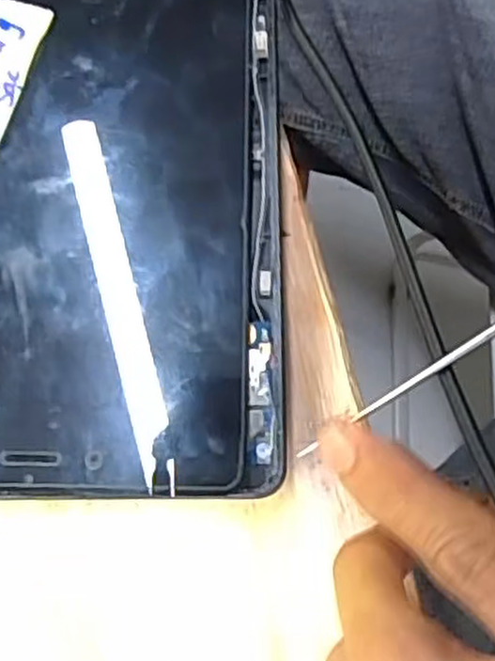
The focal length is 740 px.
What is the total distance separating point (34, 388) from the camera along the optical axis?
0.688ft

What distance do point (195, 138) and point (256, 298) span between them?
0.054 m

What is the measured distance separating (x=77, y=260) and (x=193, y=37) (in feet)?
0.272

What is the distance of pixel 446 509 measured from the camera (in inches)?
6.63

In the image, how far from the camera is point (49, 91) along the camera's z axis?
0.233 metres

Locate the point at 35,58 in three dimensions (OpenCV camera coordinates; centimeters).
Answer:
(-6.8, -8.6, 23.5)

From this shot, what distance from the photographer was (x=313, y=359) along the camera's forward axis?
0.760 ft

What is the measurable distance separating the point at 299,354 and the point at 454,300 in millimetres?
679

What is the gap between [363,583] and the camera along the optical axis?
6.67 inches

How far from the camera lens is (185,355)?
0.705 ft

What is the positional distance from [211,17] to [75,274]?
0.313 ft

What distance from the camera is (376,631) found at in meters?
0.157

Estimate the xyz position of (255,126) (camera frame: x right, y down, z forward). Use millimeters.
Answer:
(2, -66, 239)

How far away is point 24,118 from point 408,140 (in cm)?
30.9

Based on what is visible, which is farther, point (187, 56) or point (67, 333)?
point (187, 56)

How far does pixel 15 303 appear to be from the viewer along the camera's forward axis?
8.48 inches

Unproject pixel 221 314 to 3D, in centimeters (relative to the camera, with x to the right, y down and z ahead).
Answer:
(-0.8, -0.5, 21.8)

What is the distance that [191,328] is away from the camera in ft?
0.710

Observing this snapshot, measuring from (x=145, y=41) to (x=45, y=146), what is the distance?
0.047 metres
